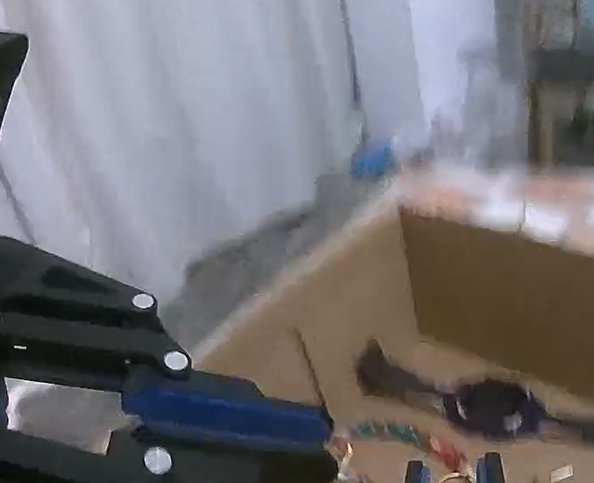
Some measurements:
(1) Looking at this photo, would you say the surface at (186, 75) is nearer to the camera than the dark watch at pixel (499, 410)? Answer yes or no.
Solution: No.
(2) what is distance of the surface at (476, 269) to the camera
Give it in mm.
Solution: About 319 millimetres.
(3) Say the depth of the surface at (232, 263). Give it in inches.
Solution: Maybe 59.5 inches.
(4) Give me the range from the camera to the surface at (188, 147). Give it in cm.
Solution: It's 143.2 centimetres away.
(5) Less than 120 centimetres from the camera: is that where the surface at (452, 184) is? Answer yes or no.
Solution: Yes.
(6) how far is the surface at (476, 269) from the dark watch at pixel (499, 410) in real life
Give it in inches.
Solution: Estimated: 3.5 inches.
